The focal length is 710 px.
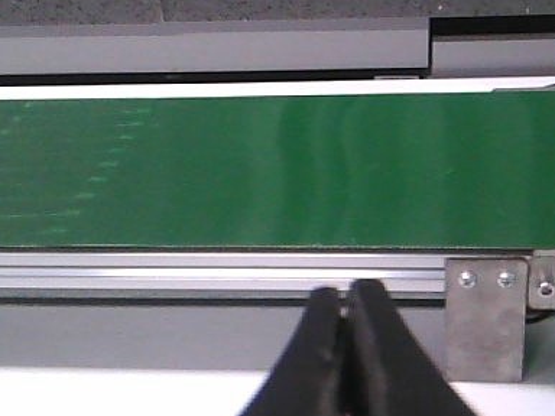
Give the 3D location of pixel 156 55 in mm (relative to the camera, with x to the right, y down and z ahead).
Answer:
(-105, -133, 621)

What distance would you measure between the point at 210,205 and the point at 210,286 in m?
0.039

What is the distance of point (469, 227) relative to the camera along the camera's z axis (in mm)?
302

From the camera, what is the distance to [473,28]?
57.5cm

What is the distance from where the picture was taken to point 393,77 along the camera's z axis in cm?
60.7

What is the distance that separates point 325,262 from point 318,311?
7.87 inches

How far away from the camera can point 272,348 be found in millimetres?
358

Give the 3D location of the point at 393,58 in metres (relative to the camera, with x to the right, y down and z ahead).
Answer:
(0.099, -0.127, 0.592)

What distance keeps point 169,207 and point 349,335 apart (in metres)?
0.250

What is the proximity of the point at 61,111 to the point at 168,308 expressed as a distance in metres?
0.139

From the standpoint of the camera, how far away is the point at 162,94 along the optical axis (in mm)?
614

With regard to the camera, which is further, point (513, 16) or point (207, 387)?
point (513, 16)

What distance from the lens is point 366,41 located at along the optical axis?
58.5cm

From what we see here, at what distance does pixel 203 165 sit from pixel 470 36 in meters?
0.313

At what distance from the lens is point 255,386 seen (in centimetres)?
33.9

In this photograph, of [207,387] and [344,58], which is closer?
[207,387]

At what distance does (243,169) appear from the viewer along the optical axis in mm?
360

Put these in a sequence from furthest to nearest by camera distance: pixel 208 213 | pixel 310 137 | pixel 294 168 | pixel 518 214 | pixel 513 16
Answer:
pixel 513 16, pixel 310 137, pixel 294 168, pixel 208 213, pixel 518 214

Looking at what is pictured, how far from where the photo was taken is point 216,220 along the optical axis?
326mm

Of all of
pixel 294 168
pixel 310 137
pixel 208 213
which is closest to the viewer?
pixel 208 213

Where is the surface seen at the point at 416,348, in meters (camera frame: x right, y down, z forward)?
(0.018, 0.018, 0.092)

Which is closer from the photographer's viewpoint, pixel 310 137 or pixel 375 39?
pixel 310 137

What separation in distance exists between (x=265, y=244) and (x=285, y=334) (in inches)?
2.92
